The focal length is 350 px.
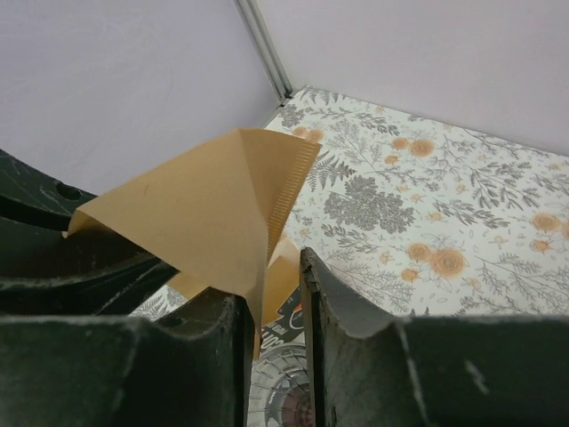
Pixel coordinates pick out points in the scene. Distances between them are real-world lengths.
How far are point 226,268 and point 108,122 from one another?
59.7 cm

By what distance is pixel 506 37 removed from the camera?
44.8 centimetres

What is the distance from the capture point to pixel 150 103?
648 millimetres

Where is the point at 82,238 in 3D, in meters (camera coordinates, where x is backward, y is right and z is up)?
(-0.121, -0.070, -0.008)

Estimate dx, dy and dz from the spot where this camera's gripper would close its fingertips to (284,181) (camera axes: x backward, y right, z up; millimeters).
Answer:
(-9, 3, 32)

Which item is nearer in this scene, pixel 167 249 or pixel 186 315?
pixel 186 315

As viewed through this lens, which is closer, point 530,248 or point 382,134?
point 530,248

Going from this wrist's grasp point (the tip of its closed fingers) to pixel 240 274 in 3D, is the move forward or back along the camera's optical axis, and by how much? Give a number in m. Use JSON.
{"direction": "back", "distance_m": 0.038}

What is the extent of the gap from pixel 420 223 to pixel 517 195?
0.143m

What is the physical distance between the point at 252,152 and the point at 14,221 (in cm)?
8.5

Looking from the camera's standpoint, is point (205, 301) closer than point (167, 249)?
Yes

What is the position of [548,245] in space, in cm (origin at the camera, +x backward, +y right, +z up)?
(-46.2, 35.6, -4.1)

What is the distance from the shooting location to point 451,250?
1.651 feet

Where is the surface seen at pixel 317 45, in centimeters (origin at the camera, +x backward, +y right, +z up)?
(-68.8, 6.9, 33.5)

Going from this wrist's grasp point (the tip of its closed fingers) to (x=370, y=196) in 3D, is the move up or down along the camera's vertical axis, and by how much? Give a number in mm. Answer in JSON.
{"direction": "up", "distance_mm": 50}

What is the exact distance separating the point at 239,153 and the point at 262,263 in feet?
0.151

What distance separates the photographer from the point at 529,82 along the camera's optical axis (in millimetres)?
475

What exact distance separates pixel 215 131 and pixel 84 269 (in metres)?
0.701

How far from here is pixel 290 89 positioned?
0.862 m

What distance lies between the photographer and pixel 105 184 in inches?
25.54

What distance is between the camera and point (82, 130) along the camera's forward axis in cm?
58.2

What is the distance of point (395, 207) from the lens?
571 millimetres

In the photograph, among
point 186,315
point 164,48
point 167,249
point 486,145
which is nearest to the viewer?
point 186,315

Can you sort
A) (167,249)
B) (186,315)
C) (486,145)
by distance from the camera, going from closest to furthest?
(186,315) → (167,249) → (486,145)

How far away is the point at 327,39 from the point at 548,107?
1.253 ft

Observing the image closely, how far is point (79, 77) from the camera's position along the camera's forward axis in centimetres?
54.8

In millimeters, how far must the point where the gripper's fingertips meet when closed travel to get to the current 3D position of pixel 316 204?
487
